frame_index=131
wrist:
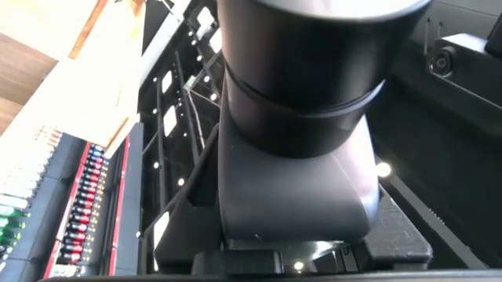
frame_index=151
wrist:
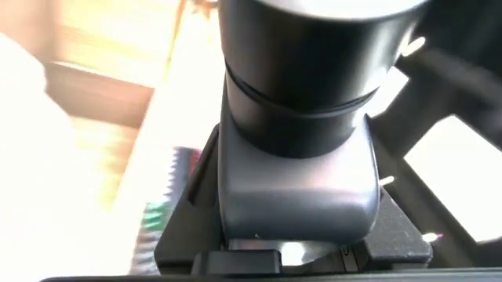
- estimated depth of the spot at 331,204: 6.5 centimetres.
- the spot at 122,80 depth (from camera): 62.7 centimetres.
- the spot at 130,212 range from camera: 35.2 centimetres.
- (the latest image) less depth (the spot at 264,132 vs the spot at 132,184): The spot at 264,132.
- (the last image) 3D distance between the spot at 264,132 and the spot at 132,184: 37.2 centimetres.
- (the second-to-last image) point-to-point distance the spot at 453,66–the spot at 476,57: 1.4 centimetres.
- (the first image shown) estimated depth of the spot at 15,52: 51.4 centimetres.
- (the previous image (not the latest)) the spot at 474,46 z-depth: 16.4 centimetres.
